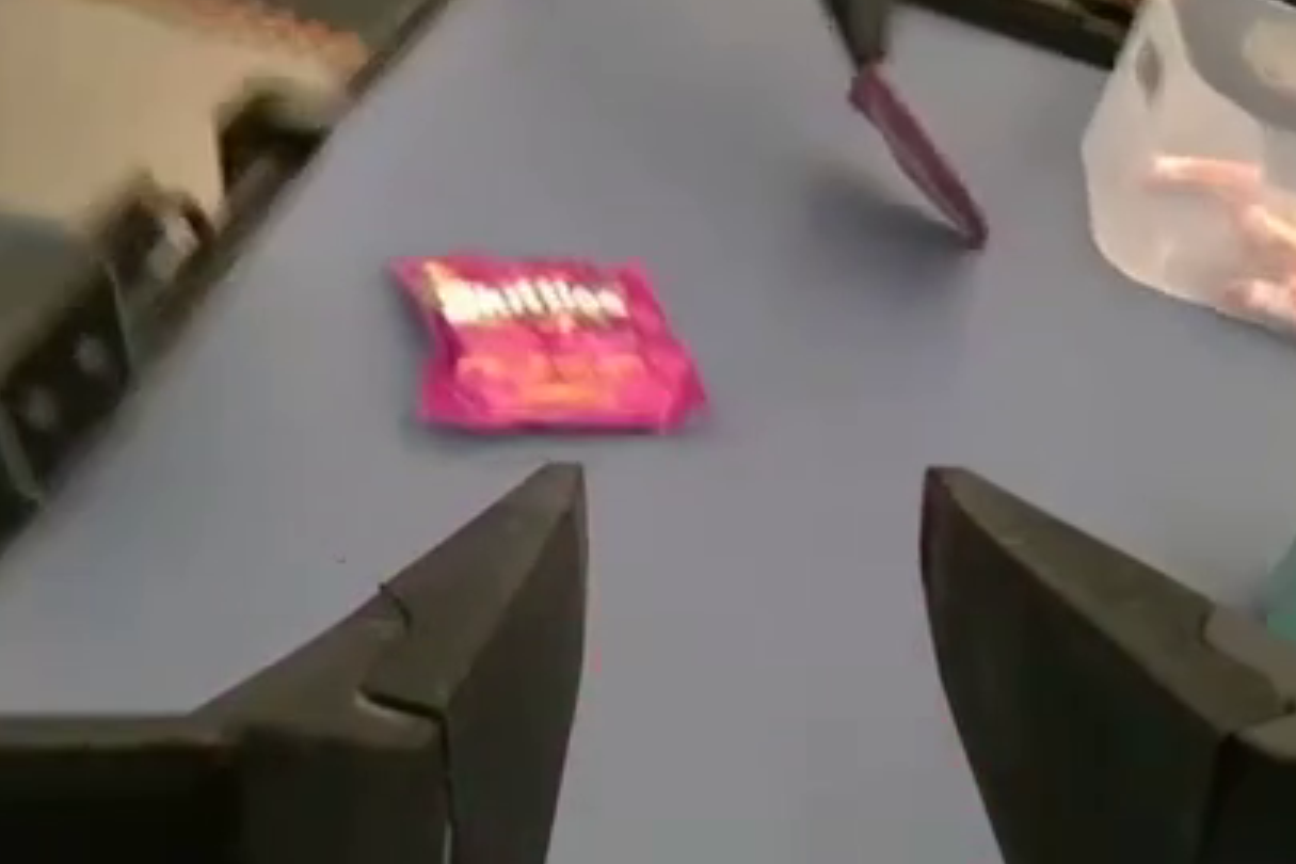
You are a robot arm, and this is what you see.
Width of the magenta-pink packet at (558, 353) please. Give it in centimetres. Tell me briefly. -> A gripper closing on the magenta-pink packet at (558, 353) needs an opening of about 7.3 cm.
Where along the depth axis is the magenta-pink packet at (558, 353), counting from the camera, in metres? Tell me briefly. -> Along the camera's viewing axis, the magenta-pink packet at (558, 353) is 0.292 m out.
